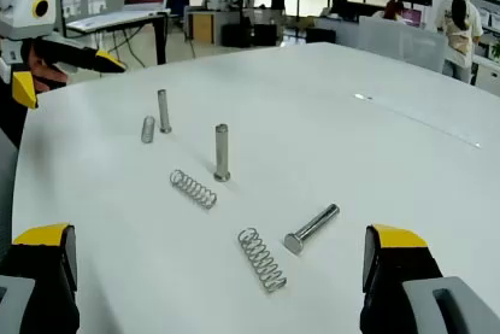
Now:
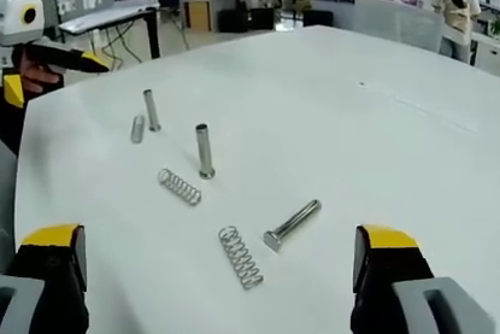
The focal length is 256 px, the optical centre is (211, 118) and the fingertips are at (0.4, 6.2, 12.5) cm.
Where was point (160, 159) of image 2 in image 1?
[172, 160]
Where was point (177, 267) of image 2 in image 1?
[193, 269]
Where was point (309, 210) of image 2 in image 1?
[329, 214]
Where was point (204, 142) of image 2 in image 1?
[222, 143]
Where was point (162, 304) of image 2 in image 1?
[176, 308]
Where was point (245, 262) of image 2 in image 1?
[267, 264]
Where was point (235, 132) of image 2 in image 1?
[247, 136]
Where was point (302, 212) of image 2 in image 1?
[320, 216]
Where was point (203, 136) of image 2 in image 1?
[222, 137]
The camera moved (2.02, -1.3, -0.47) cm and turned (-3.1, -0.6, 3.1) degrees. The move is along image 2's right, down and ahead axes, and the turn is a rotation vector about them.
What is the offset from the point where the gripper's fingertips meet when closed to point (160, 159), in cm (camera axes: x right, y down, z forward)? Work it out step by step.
In image 1: (172, 160)
Lens distortion: small
Without the rotation = (172, 160) rotated by (3.1, 0.6, -3.1) degrees = (177, 148)
Parallax in x = 177 - 160 = 17 px
Pixels from centre = 177 - 211 = -34 px
Depth = (focal length * move right - pixels from centre * move ahead) / parallax = (256 * 2.02 - (-34) * (-0.47)) / 17 = (517.12 - 15.98) / 17 = 501.14 / 17 = 29.5 cm
Right of the camera: about -6.0 cm
Down from the camera: about 4.9 cm
Offset = (right, down, depth) - fingertips = (-6.0, 4.9, 29.5) - (0.4, 6.2, 12.5) = (-6.4, -1.3, 17.0) cm
Between the fingers? no
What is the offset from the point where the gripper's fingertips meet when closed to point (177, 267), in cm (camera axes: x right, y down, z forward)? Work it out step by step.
In image 1: (193, 269)
Lens distortion: too large to triangulate
Depth: about 16.7 cm
Right of the camera: about -2.6 cm
Down from the camera: about 11.1 cm
Offset = (right, down, depth) - fingertips = (-2.6, 11.1, 16.7) - (0.4, 6.2, 12.5) = (-3.0, 4.9, 4.2) cm
Between the fingers? no
